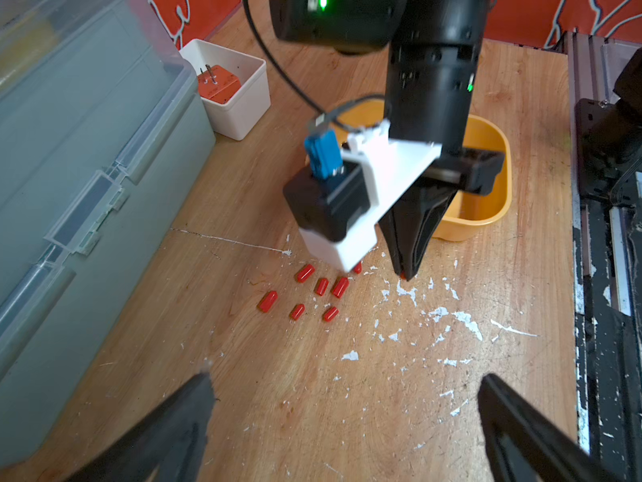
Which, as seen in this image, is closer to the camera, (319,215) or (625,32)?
(319,215)

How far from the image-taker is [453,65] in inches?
5.44

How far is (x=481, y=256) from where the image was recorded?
329 millimetres

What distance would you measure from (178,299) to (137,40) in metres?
0.269

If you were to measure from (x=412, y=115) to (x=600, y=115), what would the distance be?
19.61 inches

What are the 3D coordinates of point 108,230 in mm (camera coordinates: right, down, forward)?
(-207, -10, 283)

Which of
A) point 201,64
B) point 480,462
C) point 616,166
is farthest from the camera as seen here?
point 201,64

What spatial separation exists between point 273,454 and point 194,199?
12.39 inches

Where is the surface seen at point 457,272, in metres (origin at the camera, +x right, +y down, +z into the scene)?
(0.170, 0.036, 0.324)

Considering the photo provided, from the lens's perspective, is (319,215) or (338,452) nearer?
(319,215)

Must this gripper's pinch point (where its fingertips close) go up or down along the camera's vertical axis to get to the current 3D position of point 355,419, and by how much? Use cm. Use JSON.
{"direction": "down", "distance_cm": 11.8}

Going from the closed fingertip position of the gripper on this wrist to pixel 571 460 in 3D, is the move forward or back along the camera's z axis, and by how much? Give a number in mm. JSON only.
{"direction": "back", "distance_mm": 40}

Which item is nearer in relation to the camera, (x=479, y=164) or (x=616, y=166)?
(x=479, y=164)

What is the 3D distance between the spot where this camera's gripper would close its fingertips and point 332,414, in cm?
21.4

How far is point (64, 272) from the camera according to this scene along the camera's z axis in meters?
0.252

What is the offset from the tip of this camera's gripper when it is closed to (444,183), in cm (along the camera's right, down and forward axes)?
(6.9, -8.1, 6.4)

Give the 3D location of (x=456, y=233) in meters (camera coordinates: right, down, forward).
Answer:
(0.165, -0.008, 0.314)

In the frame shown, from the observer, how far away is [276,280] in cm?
34.2

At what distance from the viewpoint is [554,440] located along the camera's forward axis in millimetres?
62

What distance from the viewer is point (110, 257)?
0.968 feet

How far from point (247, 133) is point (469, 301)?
402 millimetres

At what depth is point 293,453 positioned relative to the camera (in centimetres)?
26.7

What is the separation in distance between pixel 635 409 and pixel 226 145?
58.8cm

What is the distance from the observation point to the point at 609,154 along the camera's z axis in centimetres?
35.8

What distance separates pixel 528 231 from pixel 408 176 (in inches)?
12.08

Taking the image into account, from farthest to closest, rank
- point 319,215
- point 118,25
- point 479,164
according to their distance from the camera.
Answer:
point 118,25 → point 479,164 → point 319,215

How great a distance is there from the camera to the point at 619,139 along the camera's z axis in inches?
13.36
